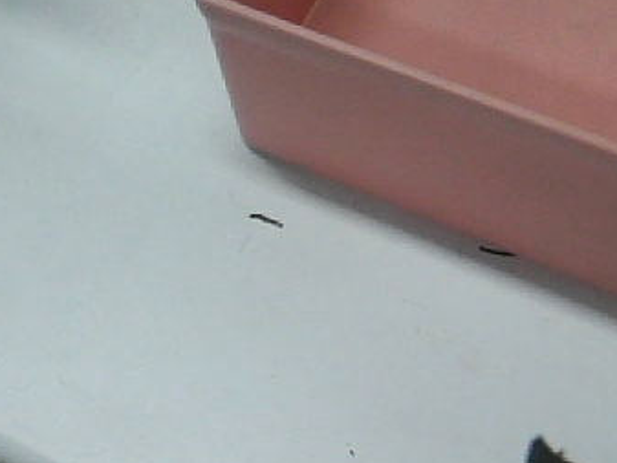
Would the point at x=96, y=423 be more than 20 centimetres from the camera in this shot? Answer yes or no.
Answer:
yes
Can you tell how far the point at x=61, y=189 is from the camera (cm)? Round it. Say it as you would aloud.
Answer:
forty centimetres
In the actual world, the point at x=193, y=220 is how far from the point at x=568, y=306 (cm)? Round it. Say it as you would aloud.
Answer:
sixteen centimetres
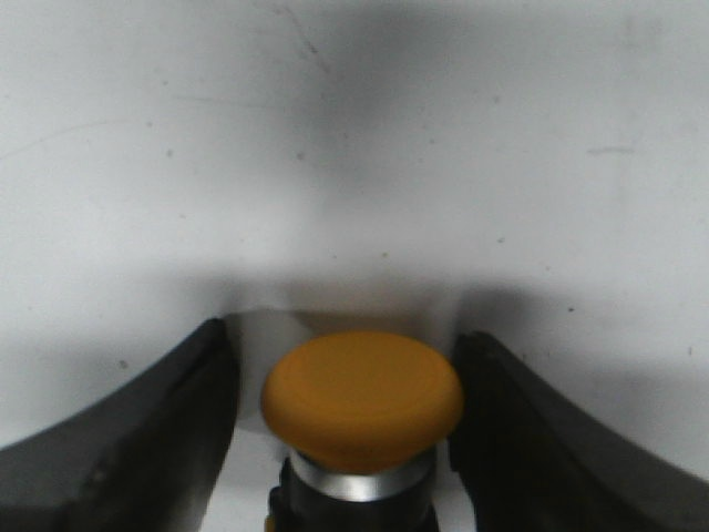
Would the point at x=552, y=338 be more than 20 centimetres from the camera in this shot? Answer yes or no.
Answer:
no
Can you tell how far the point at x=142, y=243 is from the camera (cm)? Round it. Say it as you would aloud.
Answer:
twelve centimetres
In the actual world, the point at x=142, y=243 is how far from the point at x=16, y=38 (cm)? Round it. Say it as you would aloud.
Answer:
five centimetres
